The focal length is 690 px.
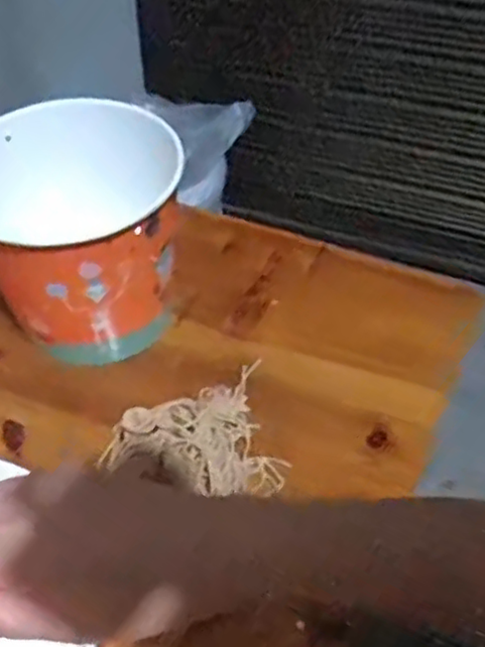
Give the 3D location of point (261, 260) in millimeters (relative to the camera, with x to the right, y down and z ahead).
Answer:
(16, -51, 617)

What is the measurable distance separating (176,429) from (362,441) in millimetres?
135

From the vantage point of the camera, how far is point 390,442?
0.49 m

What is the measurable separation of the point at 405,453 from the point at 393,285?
17.8 cm

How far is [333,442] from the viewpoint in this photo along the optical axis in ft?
1.60

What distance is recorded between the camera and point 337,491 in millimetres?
469

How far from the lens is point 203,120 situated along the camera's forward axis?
1.27m

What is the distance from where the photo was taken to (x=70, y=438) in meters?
0.50

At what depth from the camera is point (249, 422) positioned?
49.5cm

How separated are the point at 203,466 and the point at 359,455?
0.12 metres

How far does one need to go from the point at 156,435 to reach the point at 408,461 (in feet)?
0.59

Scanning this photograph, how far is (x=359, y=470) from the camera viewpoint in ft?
1.57

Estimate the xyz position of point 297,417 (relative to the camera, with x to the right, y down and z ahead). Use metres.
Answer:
(0.040, 0.070, 0.496)

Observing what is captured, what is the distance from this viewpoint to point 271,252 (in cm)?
61.3

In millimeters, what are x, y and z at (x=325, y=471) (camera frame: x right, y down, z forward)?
(58, 105, 475)

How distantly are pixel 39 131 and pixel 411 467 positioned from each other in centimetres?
37.0

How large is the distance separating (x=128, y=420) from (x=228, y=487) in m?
0.09

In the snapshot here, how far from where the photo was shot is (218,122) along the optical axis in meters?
1.27
